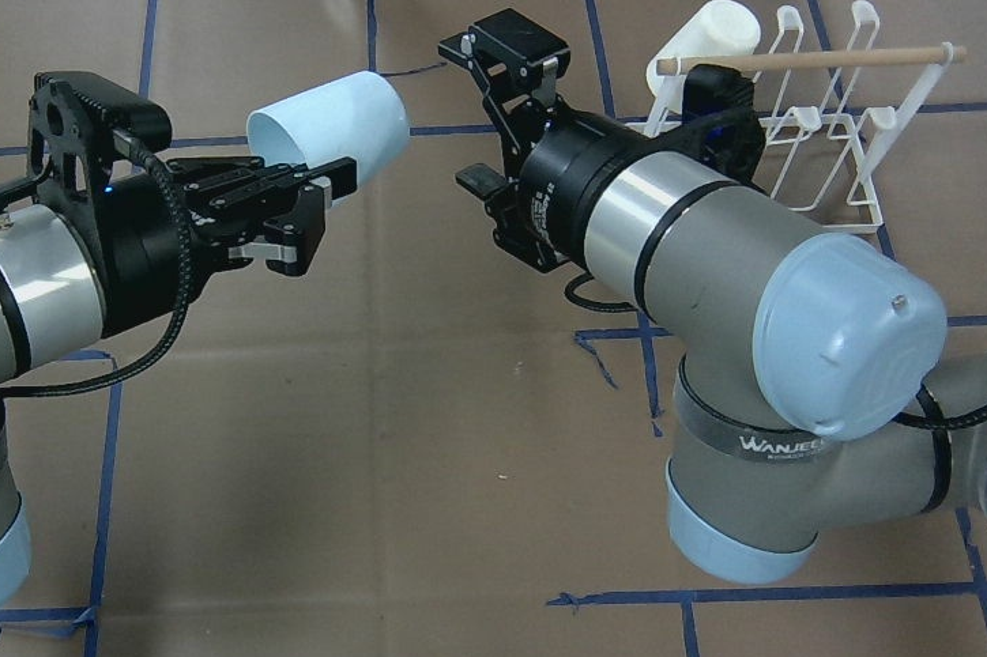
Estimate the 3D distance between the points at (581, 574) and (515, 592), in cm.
5.8
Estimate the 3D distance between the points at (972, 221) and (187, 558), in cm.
79.4
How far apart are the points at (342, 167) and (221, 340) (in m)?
0.363
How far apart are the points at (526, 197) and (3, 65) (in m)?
0.761
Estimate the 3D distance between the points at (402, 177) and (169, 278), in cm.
52.0
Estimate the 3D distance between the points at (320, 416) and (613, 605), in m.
0.296
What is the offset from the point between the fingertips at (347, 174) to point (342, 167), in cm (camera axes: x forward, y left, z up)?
-1.4, 0.3, 0.1
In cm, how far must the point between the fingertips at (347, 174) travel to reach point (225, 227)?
11.2
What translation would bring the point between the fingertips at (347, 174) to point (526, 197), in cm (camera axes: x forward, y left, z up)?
-7.1, -9.6, -2.6
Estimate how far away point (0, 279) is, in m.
0.429
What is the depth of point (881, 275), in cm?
37.1
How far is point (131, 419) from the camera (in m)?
0.869
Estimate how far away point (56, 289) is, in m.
0.443
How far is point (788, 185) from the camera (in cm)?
92.7
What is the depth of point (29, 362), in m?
0.452
